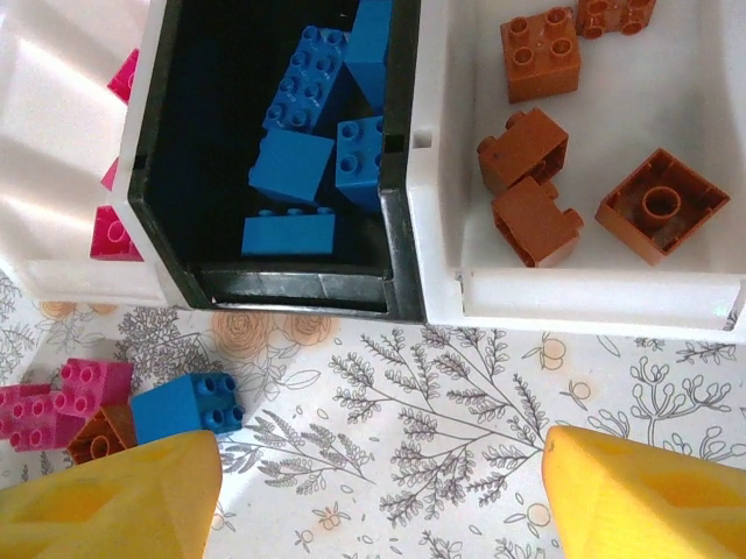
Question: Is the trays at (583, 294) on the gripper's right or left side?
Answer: right

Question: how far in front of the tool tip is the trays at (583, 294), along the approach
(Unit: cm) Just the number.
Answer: 7.4

